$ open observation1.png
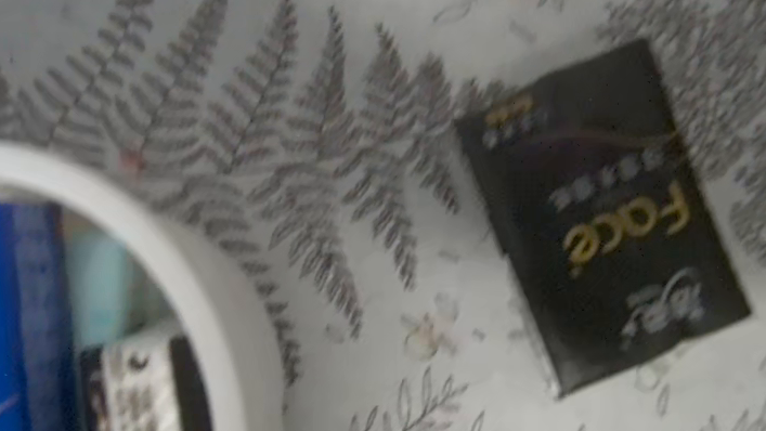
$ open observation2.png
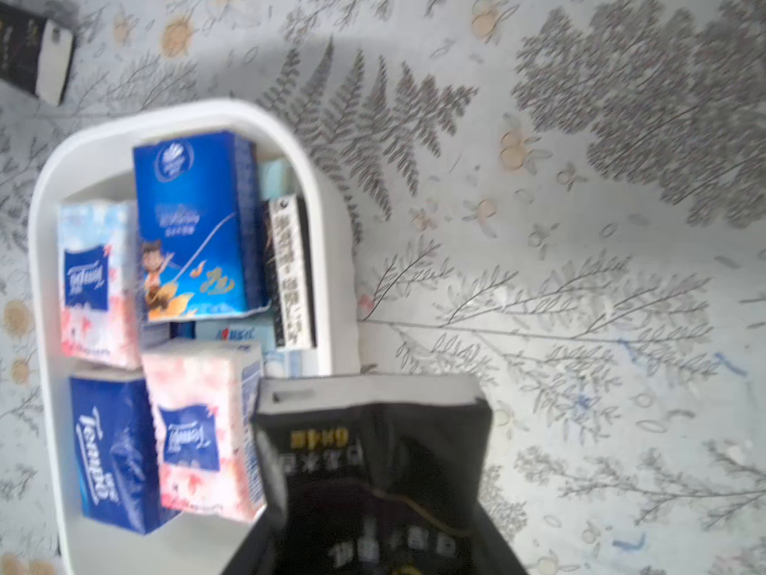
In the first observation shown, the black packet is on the right.
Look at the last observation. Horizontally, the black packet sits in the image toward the left.
